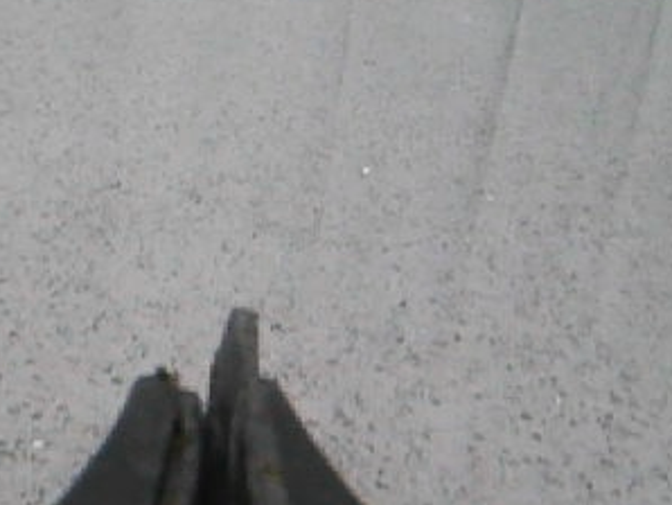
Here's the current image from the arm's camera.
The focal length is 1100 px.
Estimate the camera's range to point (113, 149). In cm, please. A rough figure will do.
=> About 39 cm
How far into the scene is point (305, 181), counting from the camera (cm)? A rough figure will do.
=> About 39 cm
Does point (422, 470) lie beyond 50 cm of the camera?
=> No
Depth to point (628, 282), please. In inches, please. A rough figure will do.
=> About 14 in
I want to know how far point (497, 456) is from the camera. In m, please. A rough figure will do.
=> About 0.26 m
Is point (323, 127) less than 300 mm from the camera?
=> No
